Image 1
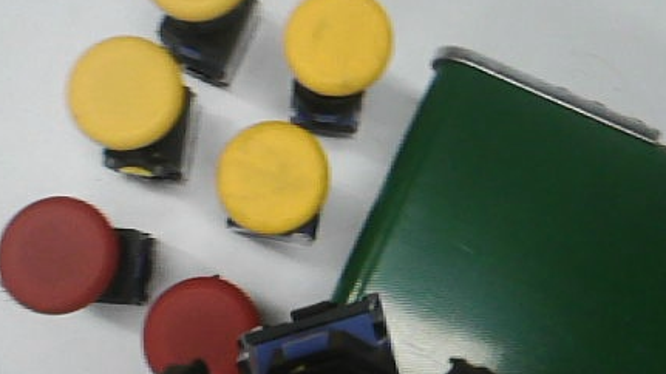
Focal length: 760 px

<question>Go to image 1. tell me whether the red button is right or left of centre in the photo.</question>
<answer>Left.</answer>
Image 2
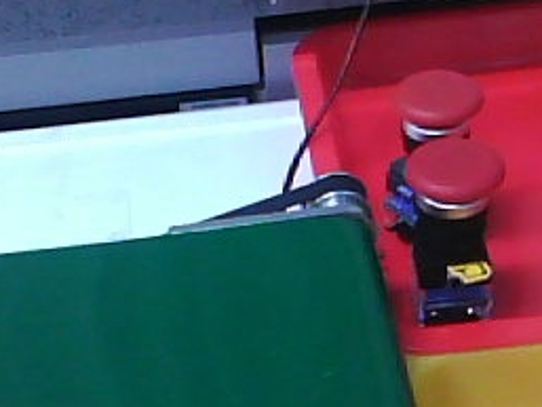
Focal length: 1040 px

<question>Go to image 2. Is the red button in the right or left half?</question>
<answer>Right.</answer>
